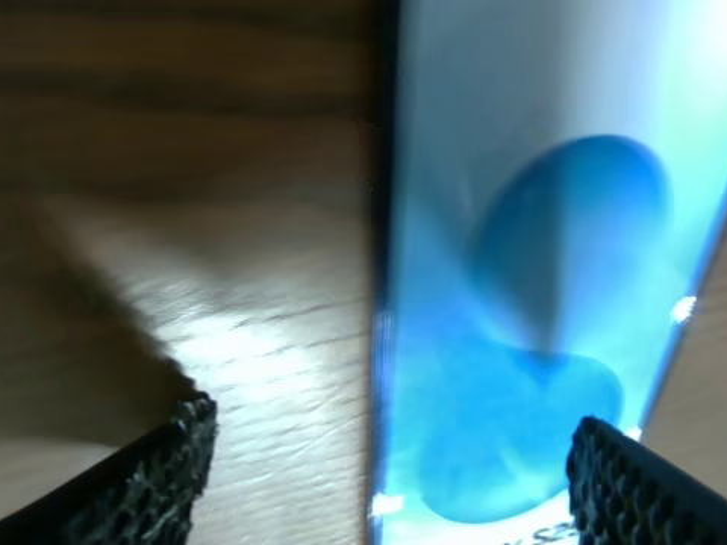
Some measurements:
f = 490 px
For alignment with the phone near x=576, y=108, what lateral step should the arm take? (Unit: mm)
32 to the right
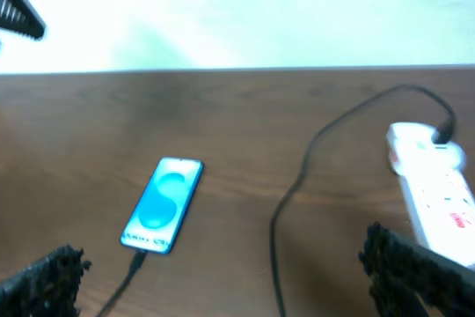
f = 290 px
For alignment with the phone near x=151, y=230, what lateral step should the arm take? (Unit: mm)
80 to the left
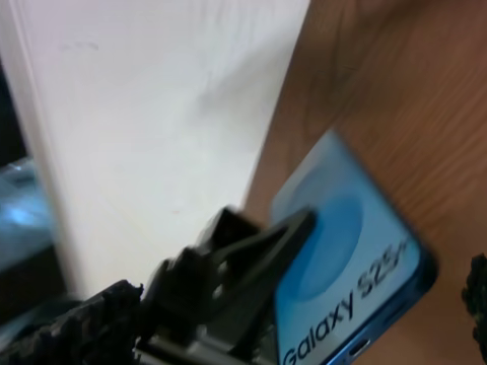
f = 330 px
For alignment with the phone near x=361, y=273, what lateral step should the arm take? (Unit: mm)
26 to the right
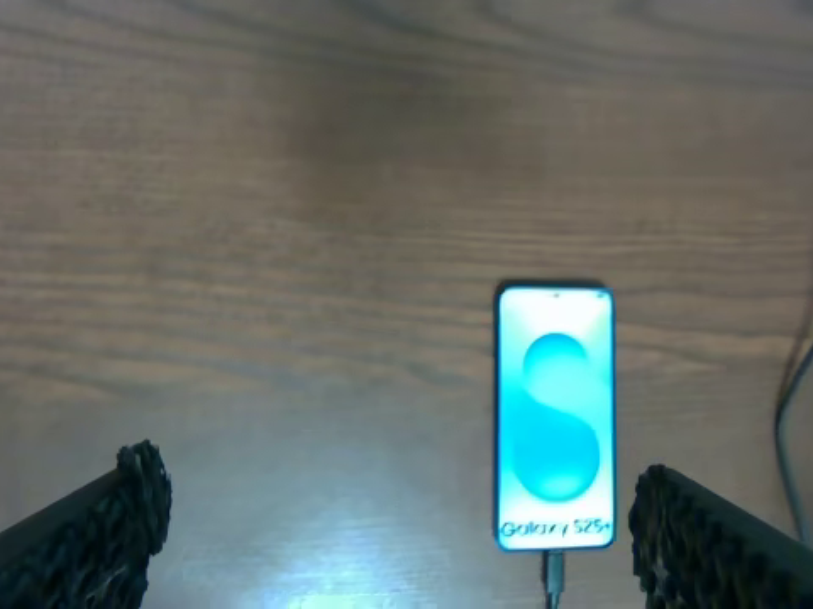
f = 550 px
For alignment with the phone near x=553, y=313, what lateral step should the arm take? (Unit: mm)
93 to the right
